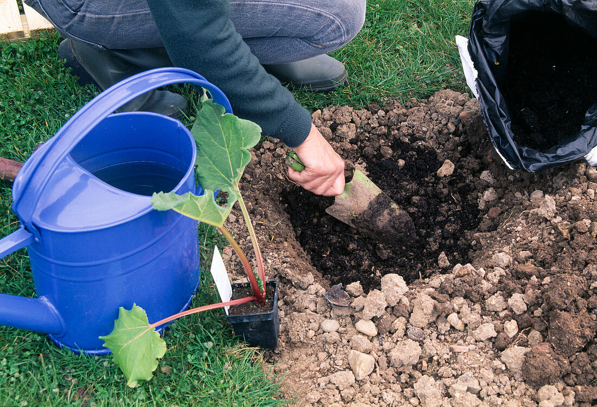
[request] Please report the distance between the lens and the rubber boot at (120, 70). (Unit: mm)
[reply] Maybe 1181 millimeters.
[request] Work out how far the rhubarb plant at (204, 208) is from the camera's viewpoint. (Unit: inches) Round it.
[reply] Around 31 inches.
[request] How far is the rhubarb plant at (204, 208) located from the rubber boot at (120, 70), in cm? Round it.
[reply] About 52 centimeters.
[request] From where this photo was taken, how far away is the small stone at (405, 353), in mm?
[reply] 928 millimeters, roughly.
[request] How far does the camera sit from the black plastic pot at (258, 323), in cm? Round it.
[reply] I'd estimate 91 centimeters.
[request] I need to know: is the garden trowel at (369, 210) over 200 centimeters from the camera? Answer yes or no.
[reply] no
